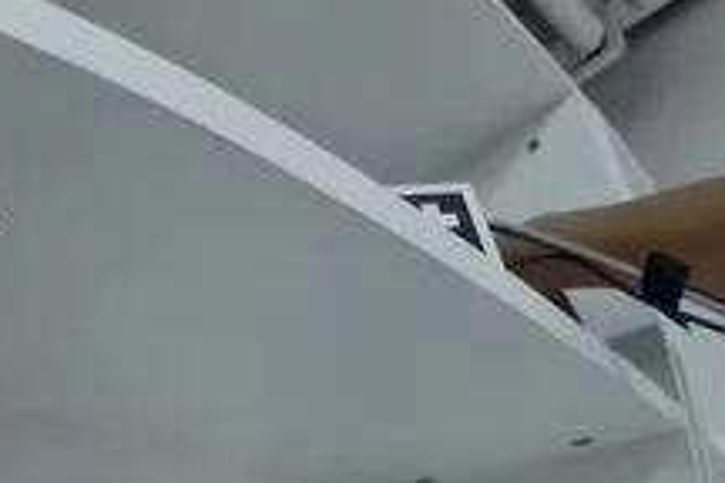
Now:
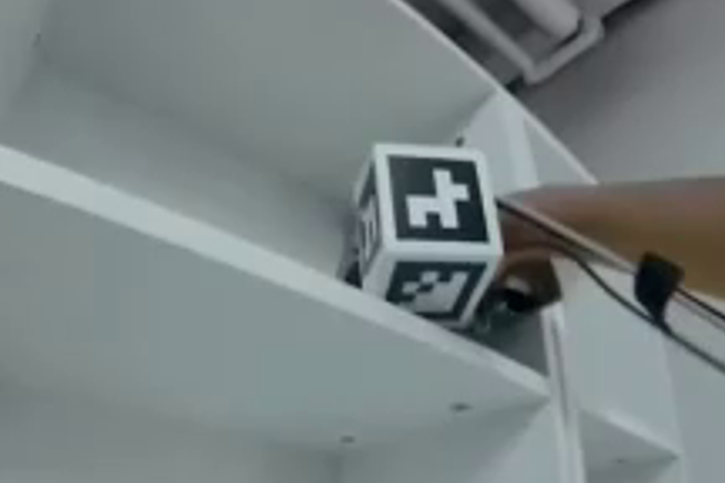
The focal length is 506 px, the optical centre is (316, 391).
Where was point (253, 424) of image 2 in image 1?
[320, 464]
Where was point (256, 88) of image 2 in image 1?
[312, 73]
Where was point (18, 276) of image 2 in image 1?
[57, 254]
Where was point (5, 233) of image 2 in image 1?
[50, 170]
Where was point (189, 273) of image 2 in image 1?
[340, 254]
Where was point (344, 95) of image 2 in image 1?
[410, 85]
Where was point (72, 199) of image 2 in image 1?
[186, 105]
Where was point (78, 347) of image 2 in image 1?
[125, 367]
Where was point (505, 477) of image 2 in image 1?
out of view
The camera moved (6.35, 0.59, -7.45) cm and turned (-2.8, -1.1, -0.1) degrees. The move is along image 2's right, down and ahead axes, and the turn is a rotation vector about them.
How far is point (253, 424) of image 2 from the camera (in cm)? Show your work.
In image 1: (320, 464)
Lens distortion: small
With the camera's turn undone = (320, 464) rotated by (2.8, 1.1, 0.1) degrees = (330, 439)
Shift in x = 330 - 253 = 77 px
Pixels from centre = 330 - 316 = 14 px
Depth = (focal length · move right - pixels from centre · move ahead) / shift = (506 · 6.35 - 14 · (-7.45)) / 77 = (3213.1 - (-104.3)) / 77 = 3317.4 / 77 = 43.1 cm
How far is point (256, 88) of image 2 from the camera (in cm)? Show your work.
In image 1: (312, 73)
Lens distortion: too large to triangulate
Depth ≈ 45.6 cm
